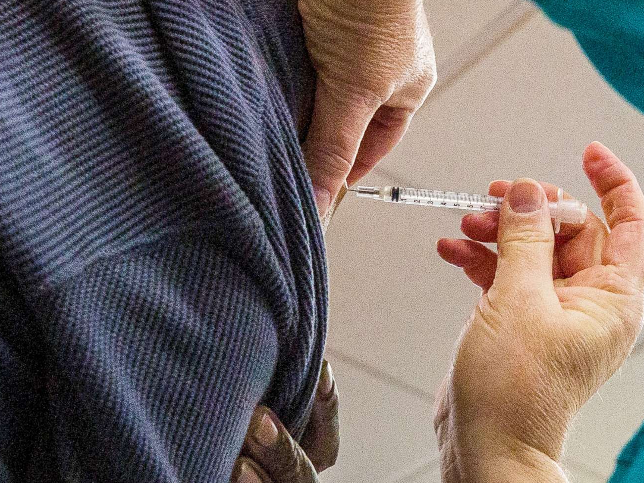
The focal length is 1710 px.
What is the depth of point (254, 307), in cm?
57.5
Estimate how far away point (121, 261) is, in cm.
54.5
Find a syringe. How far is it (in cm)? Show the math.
Pixel: (469, 201)
Endpoints: (351, 190), (587, 214)
Span in pixels = √((587 − 351)² + (214 − 190)²) = 237 px
True span ≈ 10.5 cm
Distance = focal length × true span ÷ span in pixels = 1710 × 10.5 ÷ 237 = 75.8 cm
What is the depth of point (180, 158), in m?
0.550
